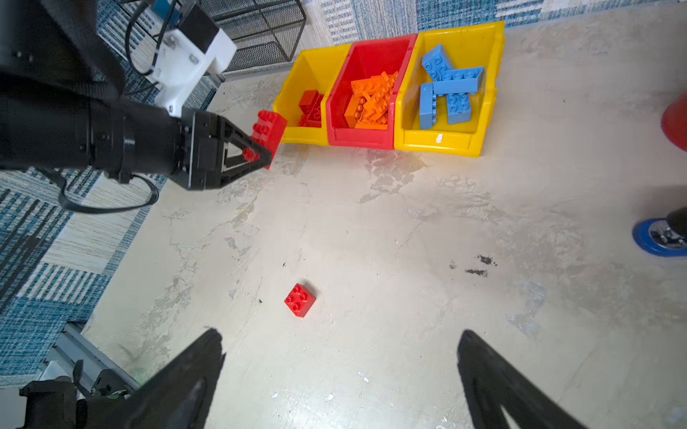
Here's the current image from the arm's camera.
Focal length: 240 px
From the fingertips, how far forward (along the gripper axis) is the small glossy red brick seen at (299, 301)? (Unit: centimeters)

About 19.3 centimeters along the axis.

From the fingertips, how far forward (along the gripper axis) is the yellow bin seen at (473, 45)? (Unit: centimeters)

About 37.0 centimeters along the axis.

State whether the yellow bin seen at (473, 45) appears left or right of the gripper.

The answer is right.

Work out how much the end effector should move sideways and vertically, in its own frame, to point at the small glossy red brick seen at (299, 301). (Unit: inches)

The gripper should go 2.1 inches left and 6.9 inches down.

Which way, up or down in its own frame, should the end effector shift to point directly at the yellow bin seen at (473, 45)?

To aim directly at the yellow bin seen at (473, 45), the end effector must shift, in its own frame, up.

